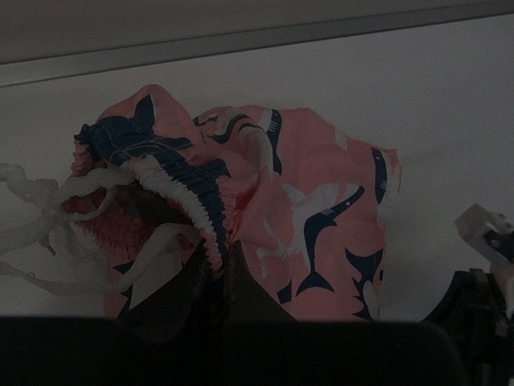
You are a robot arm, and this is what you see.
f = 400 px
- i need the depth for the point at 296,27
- 506 millimetres
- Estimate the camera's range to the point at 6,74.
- 360 millimetres
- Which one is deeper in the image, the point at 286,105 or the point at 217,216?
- the point at 286,105
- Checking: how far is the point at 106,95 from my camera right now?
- 395 millimetres
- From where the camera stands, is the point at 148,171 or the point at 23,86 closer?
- the point at 148,171
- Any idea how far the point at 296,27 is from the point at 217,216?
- 436 millimetres
